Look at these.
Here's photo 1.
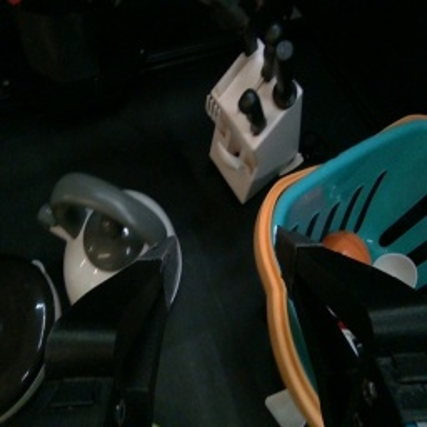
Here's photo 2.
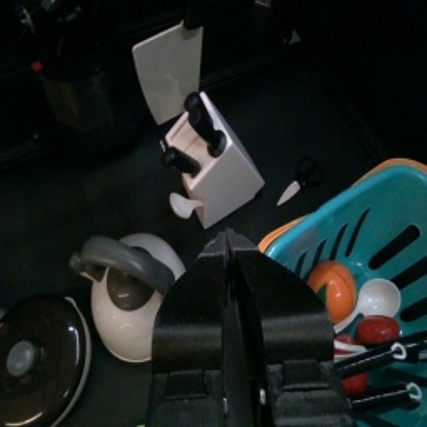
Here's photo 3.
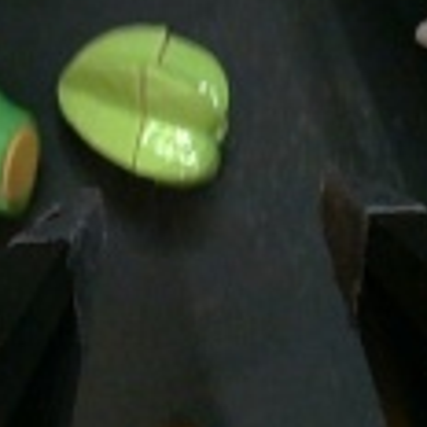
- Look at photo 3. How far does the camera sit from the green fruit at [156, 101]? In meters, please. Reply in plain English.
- Relative to the camera, the green fruit at [156, 101] sits at a depth of 0.233 m.
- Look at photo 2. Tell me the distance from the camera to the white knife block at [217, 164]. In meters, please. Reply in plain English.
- The camera depth at the white knife block at [217, 164] is 0.307 m.
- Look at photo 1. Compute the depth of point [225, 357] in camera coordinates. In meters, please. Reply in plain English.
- The distance between the lens and point [225, 357] is 0.279 m.
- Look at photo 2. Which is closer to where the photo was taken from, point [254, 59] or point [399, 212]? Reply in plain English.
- In the comparison between point [254, 59] and point [399, 212], the closer to the camera is point [399, 212].
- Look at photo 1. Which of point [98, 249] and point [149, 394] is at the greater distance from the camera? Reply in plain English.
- Between point [98, 249] and point [149, 394], the greater distance from the camera belongs to point [98, 249].
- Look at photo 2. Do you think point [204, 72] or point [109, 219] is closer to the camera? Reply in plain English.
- Measured from the camera, the closer of point [204, 72] and point [109, 219] is point [109, 219].
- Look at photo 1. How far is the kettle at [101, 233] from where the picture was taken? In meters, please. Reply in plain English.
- From the lens, the kettle at [101, 233] is about 0.233 m away.
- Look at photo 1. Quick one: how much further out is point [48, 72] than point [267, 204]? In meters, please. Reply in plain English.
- The depth of point [48, 72] minus the depth of point [267, 204] comes out to 0.154 m.
